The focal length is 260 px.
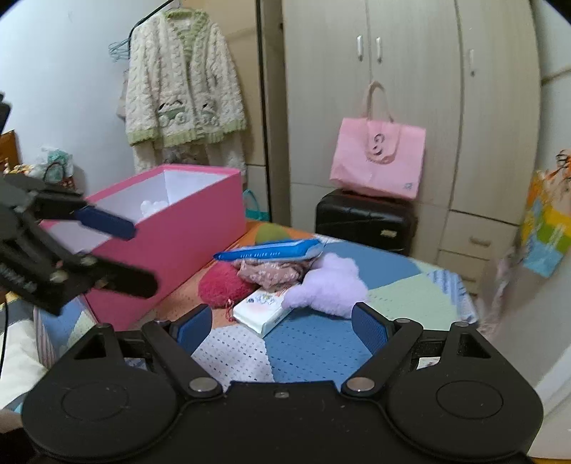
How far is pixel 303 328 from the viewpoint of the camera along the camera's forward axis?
0.895ft

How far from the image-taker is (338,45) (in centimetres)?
78.0

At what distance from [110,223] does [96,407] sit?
0.193 meters

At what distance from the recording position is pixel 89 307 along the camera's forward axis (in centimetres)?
22.4

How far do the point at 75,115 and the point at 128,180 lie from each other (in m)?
1.213

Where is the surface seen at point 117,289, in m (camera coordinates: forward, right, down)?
(0.128, -0.092, 0.023)

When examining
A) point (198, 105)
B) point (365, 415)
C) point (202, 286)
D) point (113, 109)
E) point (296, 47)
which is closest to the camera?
point (365, 415)

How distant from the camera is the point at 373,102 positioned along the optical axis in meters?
0.843

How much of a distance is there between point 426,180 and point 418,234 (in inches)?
9.29

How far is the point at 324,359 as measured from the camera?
237 millimetres

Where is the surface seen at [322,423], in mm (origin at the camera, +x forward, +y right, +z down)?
(47, 9, 36)

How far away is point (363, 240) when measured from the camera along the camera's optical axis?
0.888m

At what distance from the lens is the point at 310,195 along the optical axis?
3.802ft

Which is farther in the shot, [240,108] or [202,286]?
[240,108]

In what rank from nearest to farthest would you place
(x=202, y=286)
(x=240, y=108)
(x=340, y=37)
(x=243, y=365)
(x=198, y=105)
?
(x=243, y=365), (x=202, y=286), (x=340, y=37), (x=198, y=105), (x=240, y=108)

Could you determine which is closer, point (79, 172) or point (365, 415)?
point (365, 415)

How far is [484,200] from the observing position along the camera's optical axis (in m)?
0.806

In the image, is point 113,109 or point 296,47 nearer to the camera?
point 296,47

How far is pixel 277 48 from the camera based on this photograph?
3.488 feet

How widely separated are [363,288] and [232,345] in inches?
5.92

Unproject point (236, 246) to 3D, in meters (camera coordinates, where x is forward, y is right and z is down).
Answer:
(0.418, -0.071, -0.003)

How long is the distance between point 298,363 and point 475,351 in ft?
0.628

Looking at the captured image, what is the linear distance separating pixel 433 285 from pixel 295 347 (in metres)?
0.212
